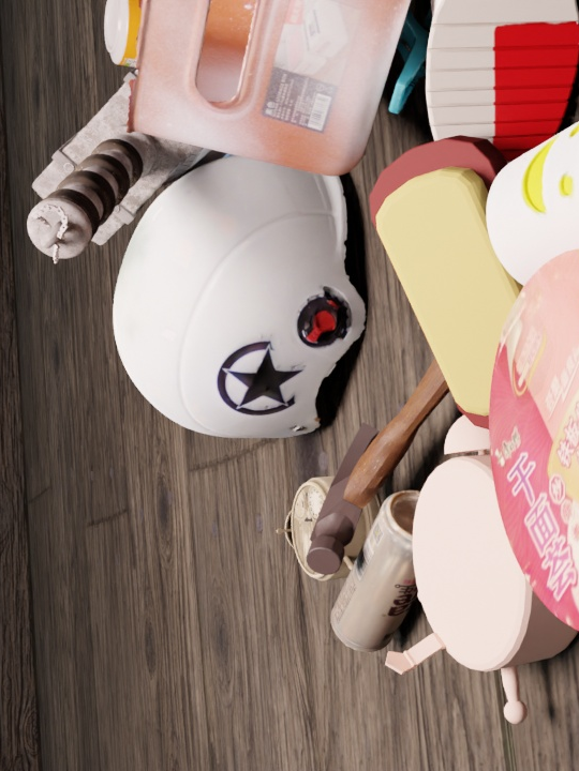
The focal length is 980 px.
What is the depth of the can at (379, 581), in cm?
73.4
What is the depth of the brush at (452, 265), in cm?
56.2
